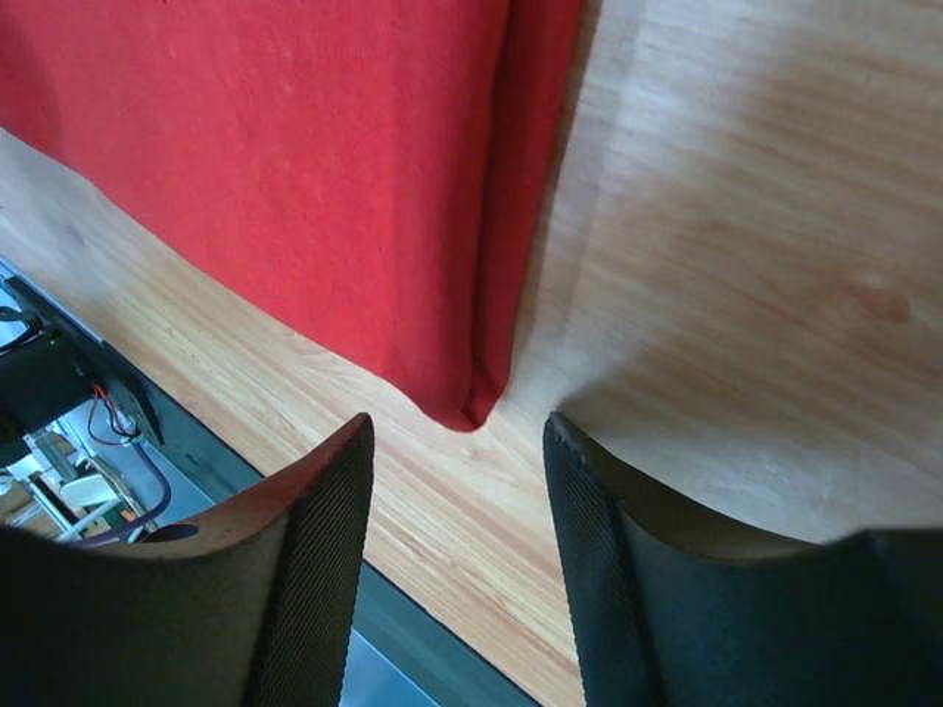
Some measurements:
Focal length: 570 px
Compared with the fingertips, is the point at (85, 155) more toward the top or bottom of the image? The point at (85, 155) is closer to the top edge than the fingertips.
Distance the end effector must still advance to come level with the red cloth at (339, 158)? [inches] Approximately 1.3in.
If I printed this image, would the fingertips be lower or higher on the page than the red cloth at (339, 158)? The fingertips are lower in the image.
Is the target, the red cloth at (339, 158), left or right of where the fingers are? I'm going with left.
